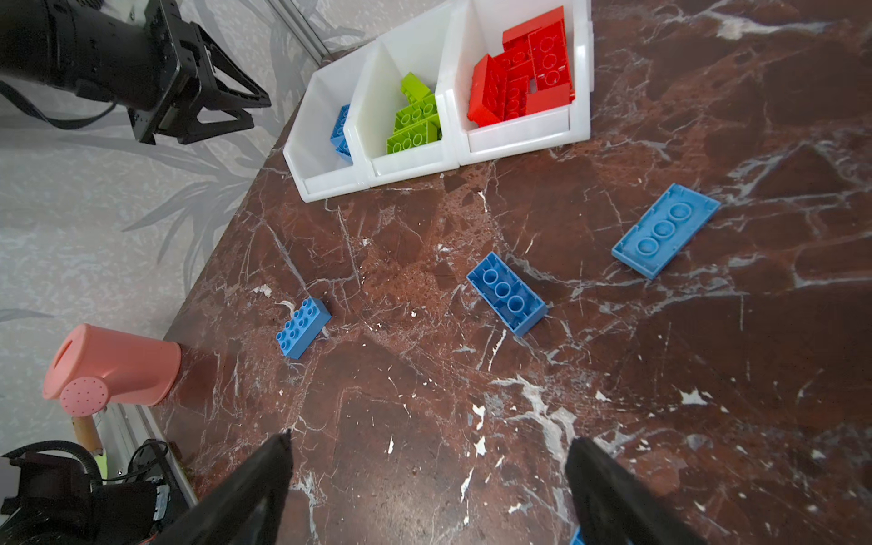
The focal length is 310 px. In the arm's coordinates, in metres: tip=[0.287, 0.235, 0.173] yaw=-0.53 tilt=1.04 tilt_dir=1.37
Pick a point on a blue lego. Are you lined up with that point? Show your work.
Blue lego: pixel (507, 293)
Going straight down, the gripper lands at: (531, 448)
Offset right in the picture ≈ 0.001 m
Offset up in the picture ≈ 0.107 m
Picture right, in the arm's axes = (cos(yaw), sin(yaw)) = (cos(-0.53), sin(-0.53)) = (0.863, -0.506)
Picture up, in the arm's axes = (-sin(yaw), cos(yaw)) = (0.506, 0.863)
Move = offset right × picture right + offset up × picture up = 0.001 × (0.863, -0.506) + 0.107 × (0.506, 0.863) = (0.055, 0.092) m
Target = tip + move = (0.287, 0.235) + (0.055, 0.092) = (0.342, 0.327) m
Length of the move = √(0.055² + 0.092²) = 0.107 m
Lined up (within 0.02 m)? 0.107 ≥ 0.02, so no
